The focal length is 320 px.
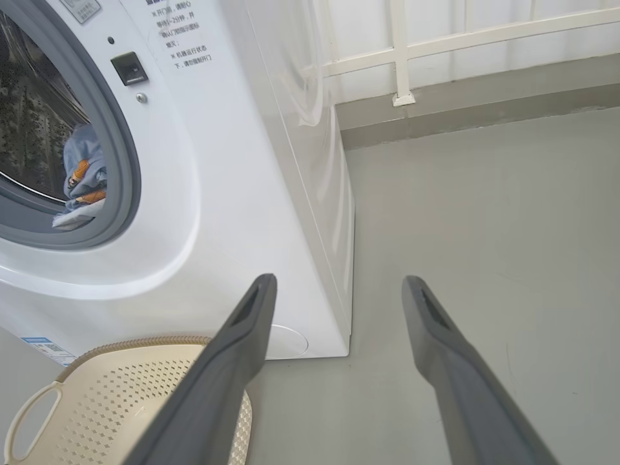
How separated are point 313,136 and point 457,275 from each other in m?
0.337

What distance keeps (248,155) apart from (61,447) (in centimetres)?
48.4

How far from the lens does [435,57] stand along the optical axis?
91.1 cm

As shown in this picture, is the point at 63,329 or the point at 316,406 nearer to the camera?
the point at 316,406

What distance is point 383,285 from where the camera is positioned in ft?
1.786

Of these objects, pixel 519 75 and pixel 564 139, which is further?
pixel 519 75

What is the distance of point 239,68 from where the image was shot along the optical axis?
0.216 m

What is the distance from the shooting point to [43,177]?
0.472 meters

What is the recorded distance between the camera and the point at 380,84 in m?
0.944

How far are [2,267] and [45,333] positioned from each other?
14.7 cm

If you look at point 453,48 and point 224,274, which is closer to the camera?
point 224,274

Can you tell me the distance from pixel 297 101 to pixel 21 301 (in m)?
0.482

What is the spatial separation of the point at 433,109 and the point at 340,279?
26.36 inches

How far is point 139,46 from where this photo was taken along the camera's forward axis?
22.7cm

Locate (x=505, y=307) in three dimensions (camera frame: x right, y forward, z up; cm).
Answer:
(29.3, 44.5, -11.3)

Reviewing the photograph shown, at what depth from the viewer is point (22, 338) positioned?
544mm

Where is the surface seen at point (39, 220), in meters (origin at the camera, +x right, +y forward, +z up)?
(-0.336, 0.397, 0.015)

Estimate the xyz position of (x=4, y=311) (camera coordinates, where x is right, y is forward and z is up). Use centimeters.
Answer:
(-46.9, 48.6, -12.1)

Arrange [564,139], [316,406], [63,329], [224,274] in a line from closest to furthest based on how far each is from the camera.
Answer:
[224,274] < [316,406] < [63,329] < [564,139]

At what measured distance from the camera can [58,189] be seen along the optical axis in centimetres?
46.6

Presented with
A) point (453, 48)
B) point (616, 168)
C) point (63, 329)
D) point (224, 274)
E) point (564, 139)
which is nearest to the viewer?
point (224, 274)

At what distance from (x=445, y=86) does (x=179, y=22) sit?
3.198ft

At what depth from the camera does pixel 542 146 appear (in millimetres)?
711
